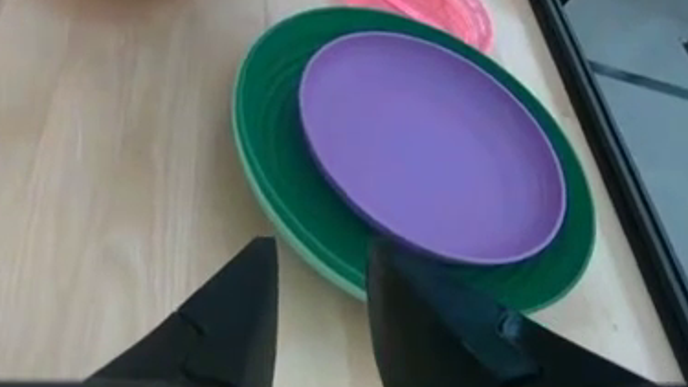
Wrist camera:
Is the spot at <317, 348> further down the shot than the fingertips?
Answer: Yes
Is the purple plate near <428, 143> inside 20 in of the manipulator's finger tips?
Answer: Yes
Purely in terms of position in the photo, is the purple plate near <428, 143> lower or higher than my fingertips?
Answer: Higher
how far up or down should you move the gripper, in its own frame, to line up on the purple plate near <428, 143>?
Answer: Down: 3.3 in
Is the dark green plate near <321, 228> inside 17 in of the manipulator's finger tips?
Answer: Yes
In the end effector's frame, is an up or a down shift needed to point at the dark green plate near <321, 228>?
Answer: Down
